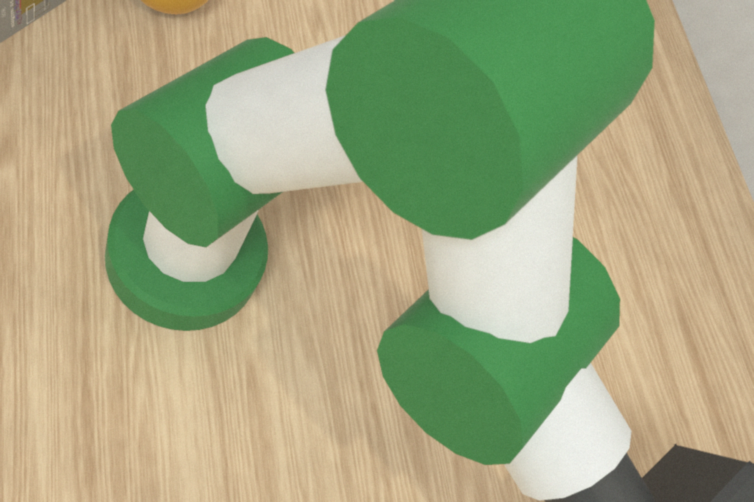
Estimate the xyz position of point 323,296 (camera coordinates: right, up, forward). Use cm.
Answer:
(-3.9, -3.3, 57.3)

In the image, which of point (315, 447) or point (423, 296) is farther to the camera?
point (315, 447)

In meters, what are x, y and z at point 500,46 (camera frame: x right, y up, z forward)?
(0.035, 0.058, 0.228)

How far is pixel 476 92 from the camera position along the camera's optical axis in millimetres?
227

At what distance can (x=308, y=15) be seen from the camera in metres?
0.684

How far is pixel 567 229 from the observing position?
305mm

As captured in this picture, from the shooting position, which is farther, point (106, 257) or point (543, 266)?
point (106, 257)

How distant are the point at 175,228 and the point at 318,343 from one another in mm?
171

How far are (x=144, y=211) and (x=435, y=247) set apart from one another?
10.60 inches

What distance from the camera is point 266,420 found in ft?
1.705

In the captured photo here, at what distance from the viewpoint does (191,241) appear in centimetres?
41.3

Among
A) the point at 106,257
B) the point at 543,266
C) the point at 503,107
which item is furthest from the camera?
the point at 106,257

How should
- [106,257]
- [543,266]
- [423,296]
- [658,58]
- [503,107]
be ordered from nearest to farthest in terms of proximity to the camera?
[503,107]
[543,266]
[423,296]
[106,257]
[658,58]

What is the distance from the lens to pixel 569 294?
1.143 ft

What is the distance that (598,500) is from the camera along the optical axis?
0.364 meters

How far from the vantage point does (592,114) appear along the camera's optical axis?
0.843 ft

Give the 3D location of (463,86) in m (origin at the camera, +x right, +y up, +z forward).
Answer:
(0.025, 0.047, 0.229)

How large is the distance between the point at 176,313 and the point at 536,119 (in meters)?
0.325

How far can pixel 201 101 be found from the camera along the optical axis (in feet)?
1.234

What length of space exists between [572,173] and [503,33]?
0.075 m

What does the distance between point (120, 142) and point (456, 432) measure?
219 mm

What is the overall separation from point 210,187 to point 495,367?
0.154 metres
